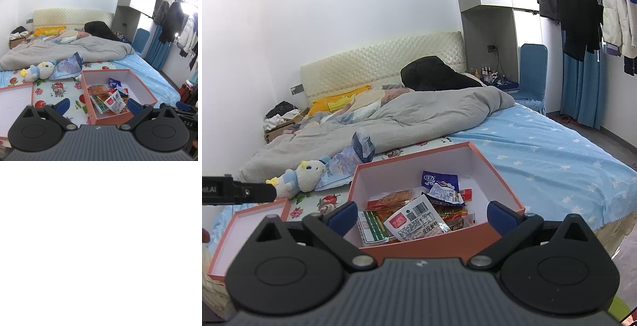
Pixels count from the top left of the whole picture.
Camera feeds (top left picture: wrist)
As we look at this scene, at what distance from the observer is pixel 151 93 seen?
437 millimetres

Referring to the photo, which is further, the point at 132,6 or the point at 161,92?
the point at 132,6

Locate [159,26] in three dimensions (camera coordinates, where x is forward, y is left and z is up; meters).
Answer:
(1.768, -1.592, 1.348)

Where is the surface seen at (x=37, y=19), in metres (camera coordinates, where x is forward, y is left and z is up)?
(1.313, 1.275, 1.200)

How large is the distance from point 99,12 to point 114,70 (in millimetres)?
1792

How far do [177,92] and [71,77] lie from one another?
1006 mm

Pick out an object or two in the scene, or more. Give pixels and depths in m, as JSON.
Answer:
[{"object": "big crinkly blue bag", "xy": [69, 67], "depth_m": 0.578}, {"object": "flat orange cardboard lid", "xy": [32, 92], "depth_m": 0.422}, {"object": "open orange cardboard box", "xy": [111, 119], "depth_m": 0.319}, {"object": "shiny snack packets", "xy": [107, 96], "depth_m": 0.461}]

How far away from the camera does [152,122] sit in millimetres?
57

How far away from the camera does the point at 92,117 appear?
13.27 inches

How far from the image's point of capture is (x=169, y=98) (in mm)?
583

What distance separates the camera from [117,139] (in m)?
0.047

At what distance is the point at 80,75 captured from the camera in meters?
0.583

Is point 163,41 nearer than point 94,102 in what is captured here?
No

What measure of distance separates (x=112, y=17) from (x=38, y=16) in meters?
1.684

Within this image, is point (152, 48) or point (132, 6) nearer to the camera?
point (132, 6)

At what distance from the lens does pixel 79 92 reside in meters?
0.536

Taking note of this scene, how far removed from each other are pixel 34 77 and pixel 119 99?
1.709 ft

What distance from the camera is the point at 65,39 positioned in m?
1.013
